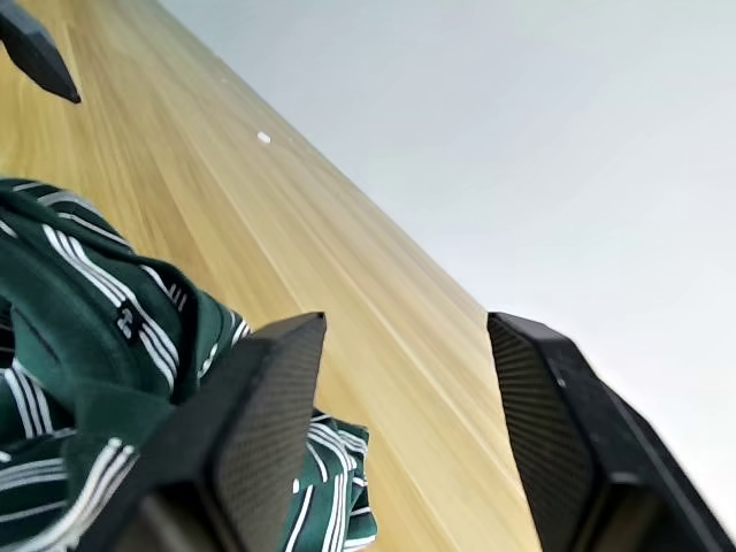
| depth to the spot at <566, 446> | 6.3 cm |
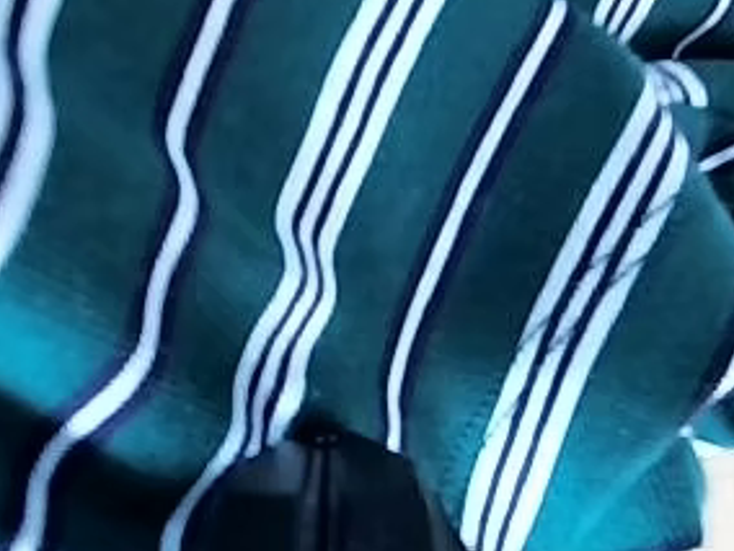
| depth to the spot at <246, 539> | 6.6 cm |
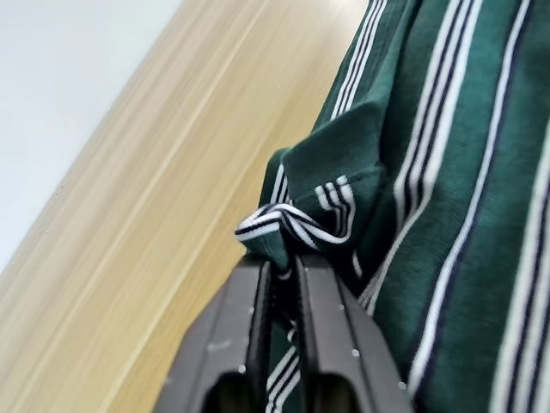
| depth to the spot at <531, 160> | 6.3 cm |
